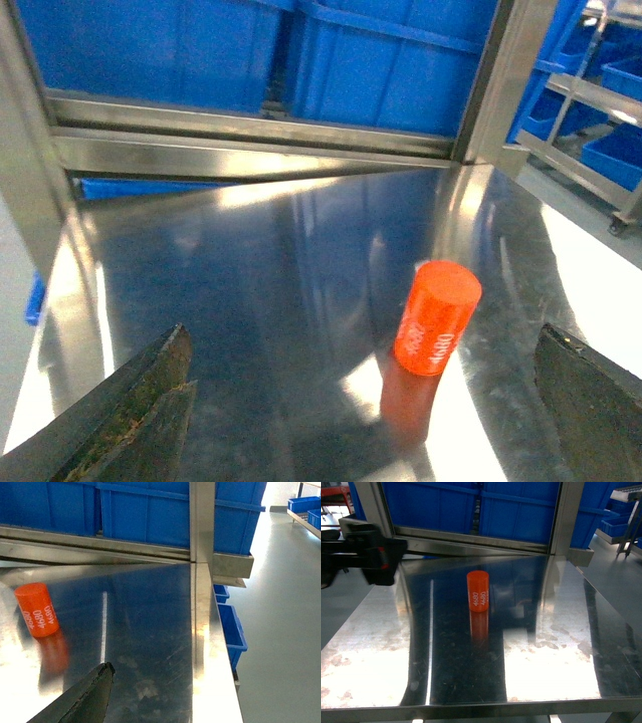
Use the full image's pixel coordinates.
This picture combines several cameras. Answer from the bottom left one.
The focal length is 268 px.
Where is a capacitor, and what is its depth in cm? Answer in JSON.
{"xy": [37, 610], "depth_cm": 43.7}
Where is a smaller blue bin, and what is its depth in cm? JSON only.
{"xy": [231, 632], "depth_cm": 126.0}
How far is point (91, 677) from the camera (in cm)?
9.1
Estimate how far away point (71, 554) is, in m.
0.750
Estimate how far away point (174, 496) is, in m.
0.734
